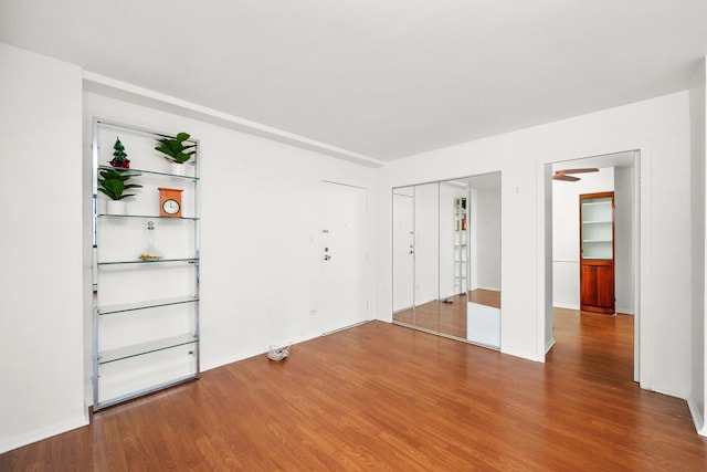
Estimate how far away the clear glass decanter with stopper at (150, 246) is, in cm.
279.9
